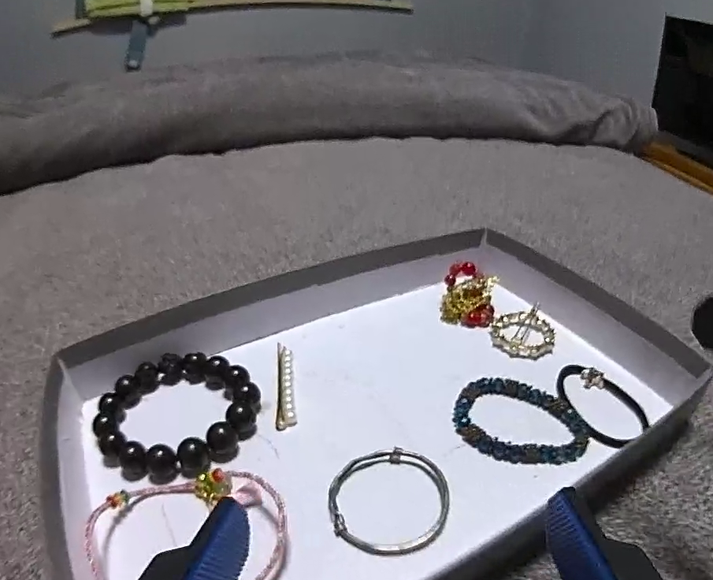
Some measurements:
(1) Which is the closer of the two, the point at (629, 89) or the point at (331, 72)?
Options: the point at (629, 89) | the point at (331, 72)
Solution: the point at (331, 72)
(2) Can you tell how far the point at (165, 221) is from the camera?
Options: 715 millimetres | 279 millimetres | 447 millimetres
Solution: 447 millimetres
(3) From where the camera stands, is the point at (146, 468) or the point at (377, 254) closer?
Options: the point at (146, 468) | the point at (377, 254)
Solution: the point at (146, 468)
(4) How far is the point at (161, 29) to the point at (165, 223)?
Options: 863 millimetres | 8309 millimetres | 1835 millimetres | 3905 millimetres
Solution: 1835 millimetres
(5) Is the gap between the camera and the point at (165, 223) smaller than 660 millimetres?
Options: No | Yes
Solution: Yes
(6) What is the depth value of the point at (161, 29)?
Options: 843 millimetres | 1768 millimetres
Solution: 1768 millimetres
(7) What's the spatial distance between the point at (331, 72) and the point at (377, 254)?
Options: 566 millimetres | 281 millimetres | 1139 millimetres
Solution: 566 millimetres
